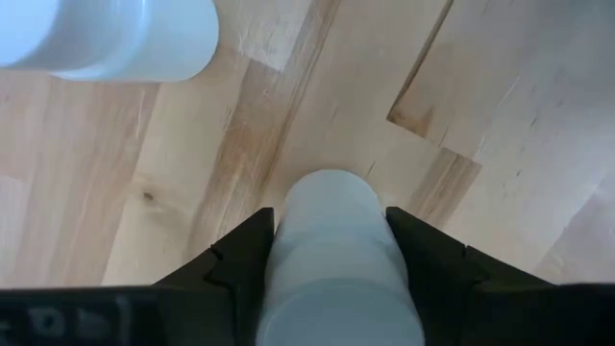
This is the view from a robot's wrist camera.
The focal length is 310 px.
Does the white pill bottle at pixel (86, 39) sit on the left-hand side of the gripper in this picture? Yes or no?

yes

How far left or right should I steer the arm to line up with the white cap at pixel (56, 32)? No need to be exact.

Looks like 5 cm to the left.

